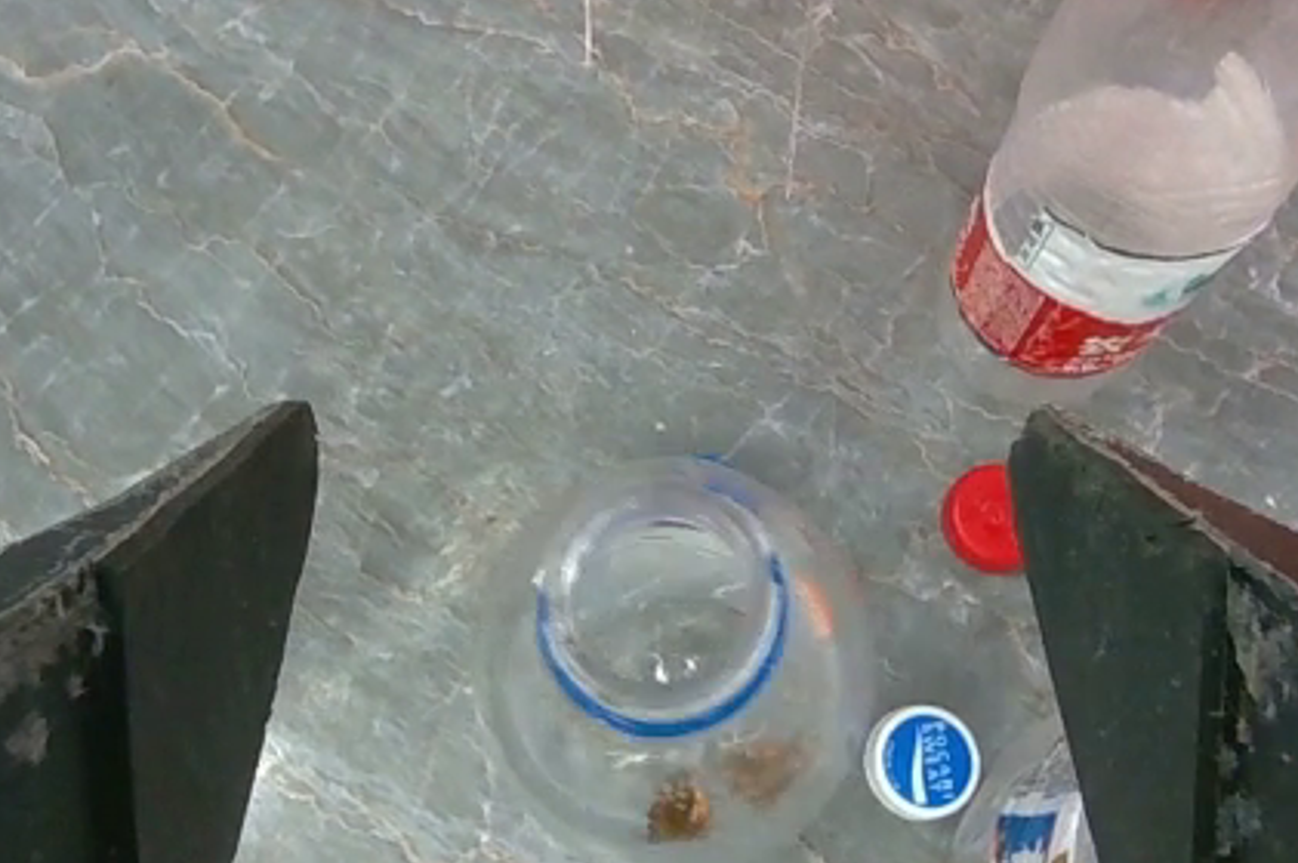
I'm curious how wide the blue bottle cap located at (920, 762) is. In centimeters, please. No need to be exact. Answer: ~3 centimeters
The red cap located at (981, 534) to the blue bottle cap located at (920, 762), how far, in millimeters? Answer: ~68 millimeters
